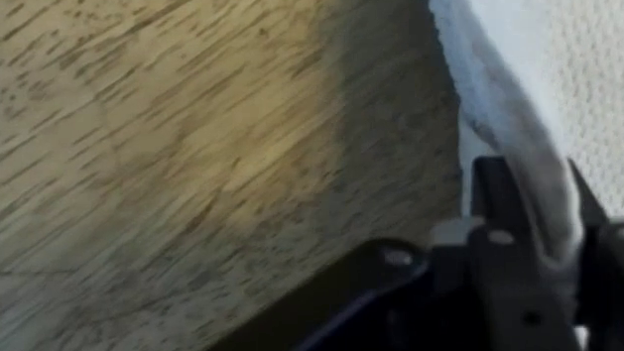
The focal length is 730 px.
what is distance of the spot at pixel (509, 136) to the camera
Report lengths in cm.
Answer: ~16cm.
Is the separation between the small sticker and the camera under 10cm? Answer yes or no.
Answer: I'd need a view that shows the small sticker, and this one doesn't.
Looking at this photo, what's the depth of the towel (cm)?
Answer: ~21cm.
